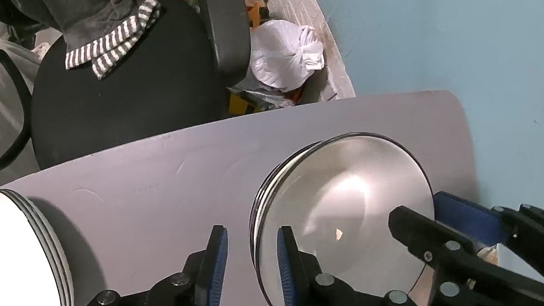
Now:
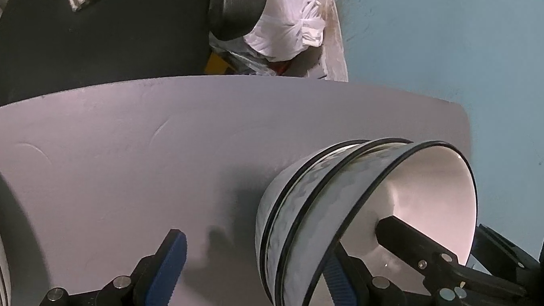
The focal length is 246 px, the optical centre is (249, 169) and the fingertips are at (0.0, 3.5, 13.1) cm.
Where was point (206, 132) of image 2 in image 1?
[213, 164]
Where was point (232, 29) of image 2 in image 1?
[231, 77]
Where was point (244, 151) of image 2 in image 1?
[243, 173]
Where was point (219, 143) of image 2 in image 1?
[223, 171]
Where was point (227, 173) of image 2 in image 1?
[233, 192]
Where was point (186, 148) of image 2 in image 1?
[200, 178]
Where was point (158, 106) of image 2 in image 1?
[176, 152]
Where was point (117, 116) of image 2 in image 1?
[147, 162]
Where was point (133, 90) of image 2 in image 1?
[157, 142]
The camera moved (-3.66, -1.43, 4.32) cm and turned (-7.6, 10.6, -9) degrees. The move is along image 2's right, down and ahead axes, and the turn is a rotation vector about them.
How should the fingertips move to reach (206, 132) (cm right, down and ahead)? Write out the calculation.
Match in image 1: (213, 164)
Lens distortion: small
With the camera's turn undone = (213, 164) rotated by (7.6, -10.6, 9) degrees = (168, 120)
Disparity in x = 168 − 206 = -38 px
Pixels from centre = 168 − 249 = -81 px
Depth = (focal length × move right − pixels from centre × move ahead) ÷ disparity = (246 × (-3.66) − (-81) × 4.32) ÷ (-38) = (-900.36 − (-349.92)) ÷ (-38) = -550.44 ÷ (-38) = 14.5 cm
Right of the camera = (x − centre x) × depth ÷ focal length = (206 − 249) × 14.5 ÷ 246 = -2.5 cm
Down from the camera = (y − centre y) × depth ÷ focal length = (132 − 169) × 14.5 ÷ 246 = -2.2 cm
From the fingertips = (right, down, depth) − fingertips = (-2.5, -2.2, 14.5) − (0.0, 3.5, 13.1) = (-2.5, -5.7, 1.4) cm
Between the fingers? no
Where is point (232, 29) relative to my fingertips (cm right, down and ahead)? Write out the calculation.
Match in image 1: (231, 77)
Lens distortion: large, but it mostly cancels out here
With the camera's turn undone = (231, 77) rotated by (7.6, -10.6, 9) degrees = (200, 29)
Disparity in x = 200 − 232 = -32 px
Pixels from centre = 200 − 249 = -49 px
Depth = (focal length × move right − pixels from centre × move ahead) ÷ disparity = (246 × (-3.66) − (-49) × 4.32) ÷ (-32) = (-900.36 − (-211.68)) ÷ (-32) = -688.68 ÷ (-32) = 21.5 cm
Right of the camera ≈ -1.6 cm
Down from the camera ≈ -13.8 cm
From the fingertips = (right, down, depth) − fingertips = (-1.6, -13.8, 21.5) − (0.0, 3.5, 13.1) = (-1.6, -17.3, 8.4) cm
Between the fingers? no
